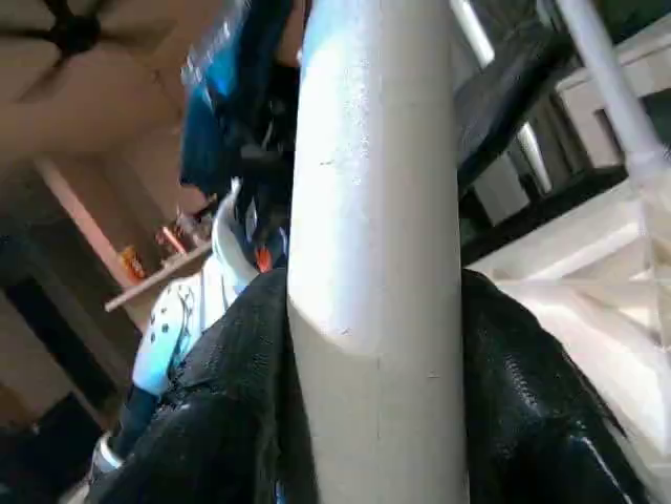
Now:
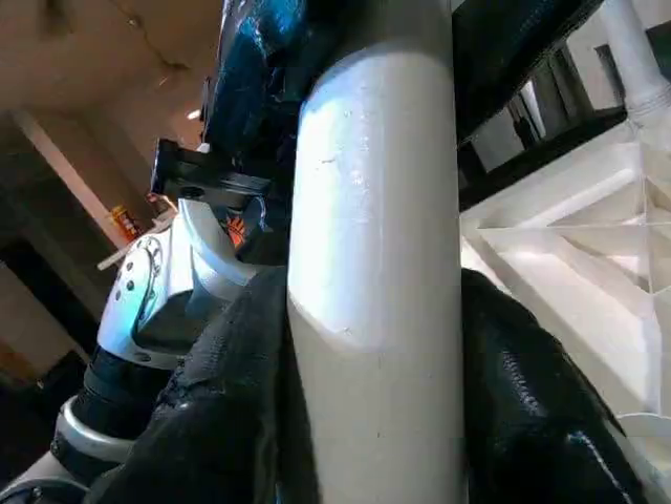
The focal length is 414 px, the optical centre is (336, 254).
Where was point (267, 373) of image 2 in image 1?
on the gripper
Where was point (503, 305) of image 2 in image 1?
on the gripper
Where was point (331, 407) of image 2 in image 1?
moved
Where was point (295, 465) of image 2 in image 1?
on the gripper
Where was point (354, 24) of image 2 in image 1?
moved
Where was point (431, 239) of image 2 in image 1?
moved
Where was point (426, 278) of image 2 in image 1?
moved
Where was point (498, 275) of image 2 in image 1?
hidden
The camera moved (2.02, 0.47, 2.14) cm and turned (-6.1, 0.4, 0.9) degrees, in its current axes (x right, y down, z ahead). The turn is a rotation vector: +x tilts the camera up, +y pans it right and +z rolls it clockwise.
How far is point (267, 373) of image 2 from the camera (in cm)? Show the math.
In image 1: it moves with the camera, so can't triangulate
Depth by eye ~ 7.3 cm
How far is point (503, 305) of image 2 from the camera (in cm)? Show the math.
In image 1: it moves with the camera, so can't triangulate
Depth by eye ~ 8.5 cm
